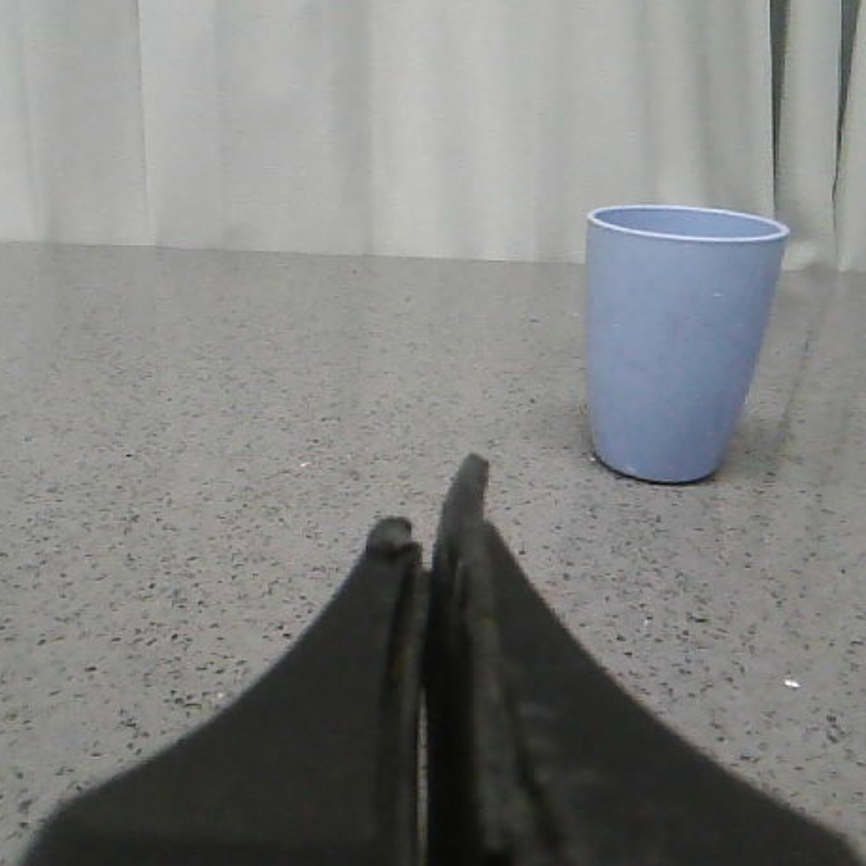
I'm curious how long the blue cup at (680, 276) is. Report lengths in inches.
4.7in
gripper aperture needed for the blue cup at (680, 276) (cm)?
6.8cm
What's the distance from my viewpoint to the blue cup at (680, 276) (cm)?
34.6cm
